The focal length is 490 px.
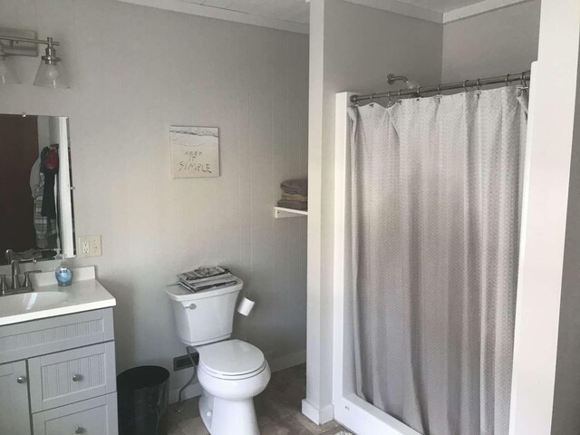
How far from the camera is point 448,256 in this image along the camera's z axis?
2.16m

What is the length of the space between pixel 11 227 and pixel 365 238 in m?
1.77

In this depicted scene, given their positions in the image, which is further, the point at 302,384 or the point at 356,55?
the point at 302,384

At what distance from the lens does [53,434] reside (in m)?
2.20

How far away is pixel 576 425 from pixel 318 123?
175 centimetres

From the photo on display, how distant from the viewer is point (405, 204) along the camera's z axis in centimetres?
231

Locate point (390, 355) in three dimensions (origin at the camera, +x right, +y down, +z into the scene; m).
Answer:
(0.51, 0.70, 2.49)

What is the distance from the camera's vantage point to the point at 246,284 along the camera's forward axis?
3.22 metres

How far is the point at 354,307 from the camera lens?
2.64m

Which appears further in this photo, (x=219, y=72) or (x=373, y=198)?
(x=219, y=72)

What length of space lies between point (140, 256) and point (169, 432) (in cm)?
98

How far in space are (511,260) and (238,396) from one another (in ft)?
4.66

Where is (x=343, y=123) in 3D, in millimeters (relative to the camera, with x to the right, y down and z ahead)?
(281, -488, 2568)

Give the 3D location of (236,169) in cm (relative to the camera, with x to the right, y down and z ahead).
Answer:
(-34, -30, 308)

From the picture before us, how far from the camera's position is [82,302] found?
224cm

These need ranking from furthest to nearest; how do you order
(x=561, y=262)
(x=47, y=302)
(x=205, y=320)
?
(x=205, y=320) > (x=47, y=302) > (x=561, y=262)

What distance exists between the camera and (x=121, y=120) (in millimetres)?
2676

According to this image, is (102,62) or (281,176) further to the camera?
(281,176)

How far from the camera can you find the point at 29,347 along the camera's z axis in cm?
210

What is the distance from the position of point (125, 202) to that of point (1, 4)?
43.3 inches

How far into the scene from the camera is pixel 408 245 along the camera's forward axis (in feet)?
7.64

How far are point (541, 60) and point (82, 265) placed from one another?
2320 mm

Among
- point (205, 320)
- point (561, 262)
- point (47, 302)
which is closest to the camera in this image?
point (561, 262)
